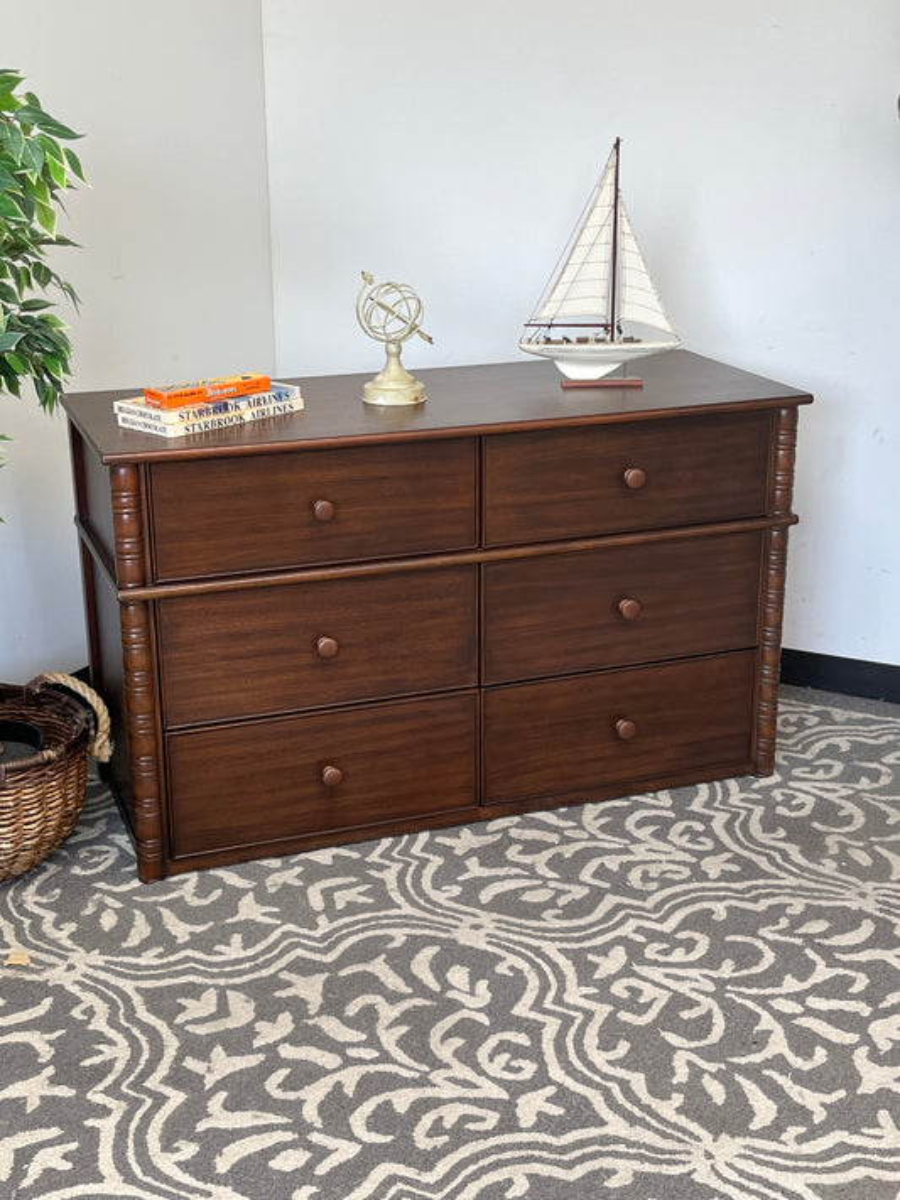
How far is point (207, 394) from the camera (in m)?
2.312
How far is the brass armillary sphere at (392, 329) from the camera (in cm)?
246.9
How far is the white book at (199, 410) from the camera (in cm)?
230.1
